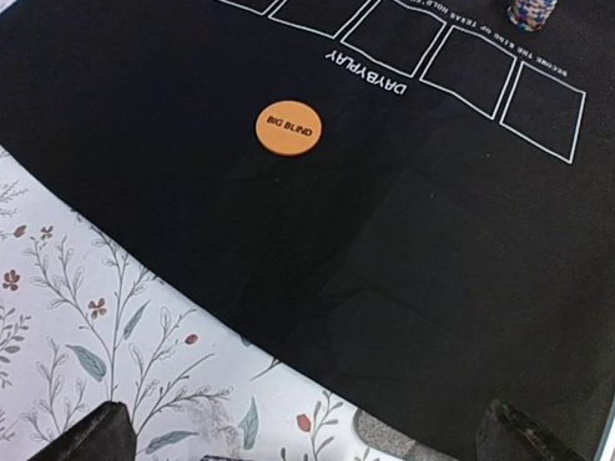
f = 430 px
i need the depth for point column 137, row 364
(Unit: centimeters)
24.1 cm.
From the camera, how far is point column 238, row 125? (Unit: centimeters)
30.8 cm.
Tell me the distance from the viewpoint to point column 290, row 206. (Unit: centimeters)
28.2 cm.
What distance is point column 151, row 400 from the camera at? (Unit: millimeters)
232 mm.
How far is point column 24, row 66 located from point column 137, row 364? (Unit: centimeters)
31.9 cm.
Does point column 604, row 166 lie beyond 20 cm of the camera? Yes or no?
Yes.
